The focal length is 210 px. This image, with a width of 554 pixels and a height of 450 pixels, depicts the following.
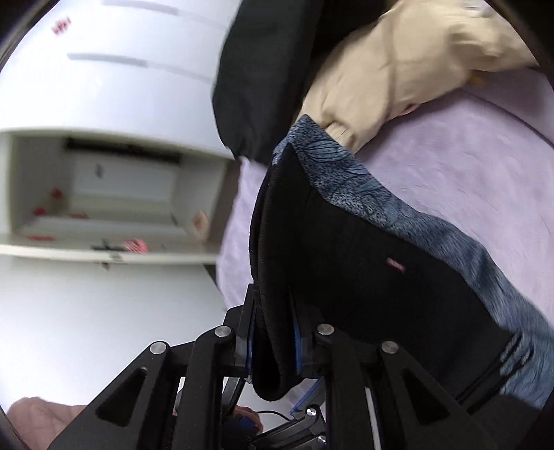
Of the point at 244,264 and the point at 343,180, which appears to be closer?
the point at 343,180

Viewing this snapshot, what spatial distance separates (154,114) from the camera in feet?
2.730

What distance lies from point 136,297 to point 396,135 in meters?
1.123

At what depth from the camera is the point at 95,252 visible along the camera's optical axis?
76.5 centimetres

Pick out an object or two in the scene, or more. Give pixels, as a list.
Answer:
- blue-grey patterned waistband [374,204]
- lilac bed cover [467,166]
- black garment [256,79]
- beige garment [398,69]
- pink sleeve [38,415]
- open shelf [114,221]

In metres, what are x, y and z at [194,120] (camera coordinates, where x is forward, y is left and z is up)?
(0.995, 0.429, 0.639)

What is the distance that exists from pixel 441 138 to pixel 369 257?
0.560 ft

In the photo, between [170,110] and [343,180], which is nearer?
[343,180]

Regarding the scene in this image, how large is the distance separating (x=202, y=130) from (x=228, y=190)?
19.14 inches

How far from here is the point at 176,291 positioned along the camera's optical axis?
3.387ft

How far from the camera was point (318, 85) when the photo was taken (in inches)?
7.71

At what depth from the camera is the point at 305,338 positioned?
71mm

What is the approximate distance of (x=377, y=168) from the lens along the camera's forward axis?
9.26 inches

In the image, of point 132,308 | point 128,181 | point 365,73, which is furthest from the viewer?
point 128,181

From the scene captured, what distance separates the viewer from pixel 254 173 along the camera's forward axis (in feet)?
1.396

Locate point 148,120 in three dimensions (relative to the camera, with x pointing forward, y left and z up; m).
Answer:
(0.828, 0.628, 0.586)

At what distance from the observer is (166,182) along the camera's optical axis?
2.069 metres

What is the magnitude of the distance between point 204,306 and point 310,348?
1.098 m
